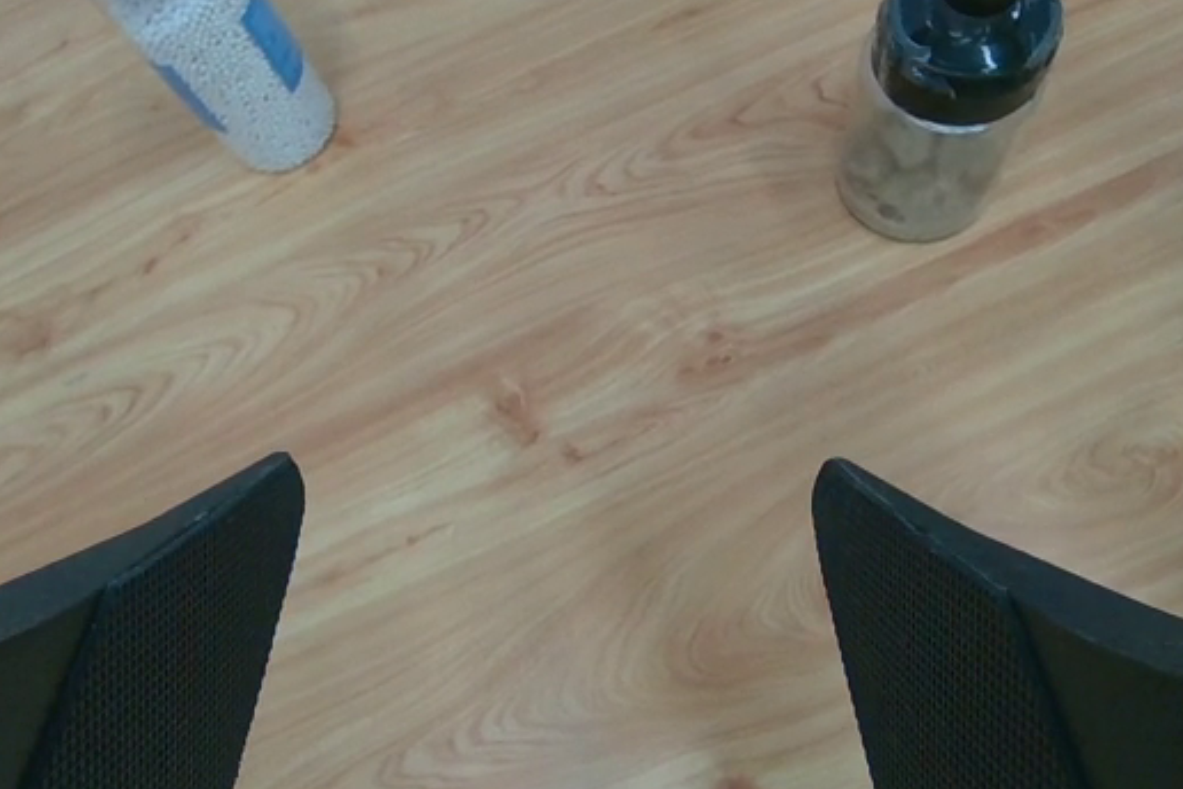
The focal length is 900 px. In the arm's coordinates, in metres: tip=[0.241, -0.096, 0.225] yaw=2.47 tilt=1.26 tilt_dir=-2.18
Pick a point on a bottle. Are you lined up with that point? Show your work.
Bottle: at (957, 53)
Spot straight below the gripper: (672, 620)
Offset right in the image ≈ 0.107 m
Offset up in the image ≈ 0.161 m
Image right, in the arm's axes = (cos(yaw), sin(yaw)) = (cos(2.47), sin(2.47)) = (-0.783, 0.622)
Image up, in the arm's axes = (-sin(yaw), cos(yaw)) = (-0.622, -0.783)
Move = offset right × image right + offset up × image up = 0.107 × (-0.783, 0.622) + 0.161 × (-0.622, -0.783) = (-0.184, -0.060) m
Target = tip + move = (0.241, -0.096) + (-0.184, -0.060) = (0.057, -0.156) m
Distance to move = √((-0.184)² + (-0.060)²) = 0.194 m
Lined up (within 0.02 m)? 0.194 ≥ 0.02, so no
